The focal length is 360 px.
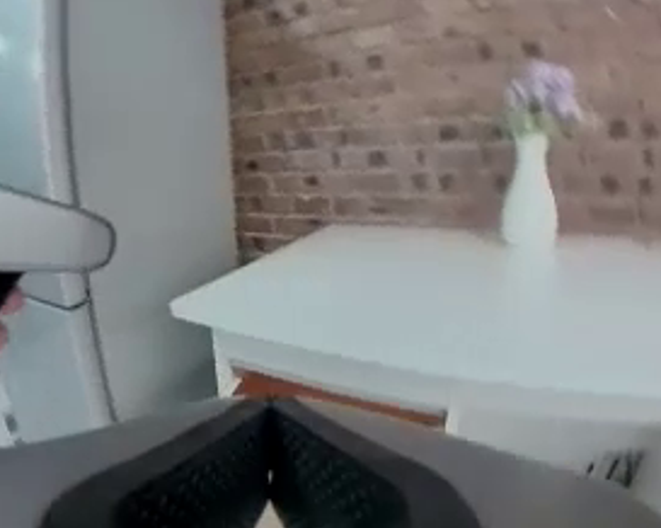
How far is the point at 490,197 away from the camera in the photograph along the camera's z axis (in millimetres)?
823

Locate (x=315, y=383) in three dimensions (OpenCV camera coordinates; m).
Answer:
(-0.016, 0.146, 0.442)

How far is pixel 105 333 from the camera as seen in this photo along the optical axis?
0.614 meters

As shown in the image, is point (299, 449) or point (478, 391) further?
point (478, 391)

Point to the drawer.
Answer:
[320, 400]

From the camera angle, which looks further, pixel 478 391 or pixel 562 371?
pixel 478 391

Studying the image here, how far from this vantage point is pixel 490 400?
37.5 centimetres

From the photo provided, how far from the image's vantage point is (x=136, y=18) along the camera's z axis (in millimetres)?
577

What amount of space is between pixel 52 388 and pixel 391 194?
35.64 inches

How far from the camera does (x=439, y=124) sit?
813 millimetres

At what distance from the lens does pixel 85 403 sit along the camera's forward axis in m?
0.593

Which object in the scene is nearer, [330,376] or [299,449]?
[299,449]

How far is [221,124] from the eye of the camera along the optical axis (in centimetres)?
90.5

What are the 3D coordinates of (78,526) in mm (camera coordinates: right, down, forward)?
(-36, 41, 42)

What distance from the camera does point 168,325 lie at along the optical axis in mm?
788

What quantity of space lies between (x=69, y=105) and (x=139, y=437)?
2.095ft

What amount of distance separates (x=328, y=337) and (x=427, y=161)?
2.020 feet

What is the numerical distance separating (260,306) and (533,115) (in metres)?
0.558
